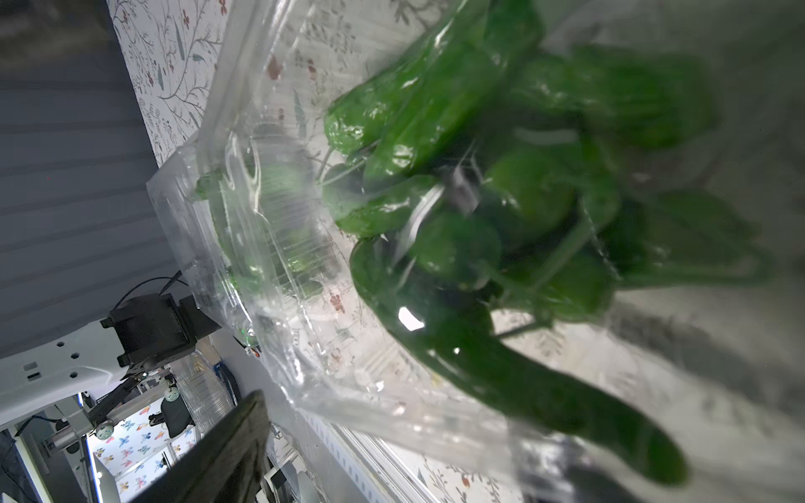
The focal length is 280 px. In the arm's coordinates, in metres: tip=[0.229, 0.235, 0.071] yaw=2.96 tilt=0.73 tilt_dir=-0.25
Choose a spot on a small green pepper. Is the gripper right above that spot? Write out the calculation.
Small green pepper: pixel (524, 392)
Spot straight below the gripper: (480, 313)
Gap right in the image ≈ 0.034 m
Gap up in the image ≈ 0.025 m (as if seen from straight overhead; perspective puts the point's pixel below the landing spot)
Image right, in the arm's axes = (cos(yaw), sin(yaw)) = (cos(2.96), sin(2.96)) = (-0.984, 0.181)
Image up, in the arm's axes = (-sin(yaw), cos(yaw)) = (-0.181, -0.984)
Move = gap right × image right + gap up × image up = 0.034 × (-0.984, 0.181) + 0.025 × (-0.181, -0.984) = (-0.038, -0.018) m
New position = tip + move = (0.229, 0.235) + (-0.038, -0.018) = (0.191, 0.217) m
Length of the move = √((-0.038)² + (-0.018)²) = 0.042 m
Lined up (within 0.02 m)? 0.042 ≥ 0.02, so no
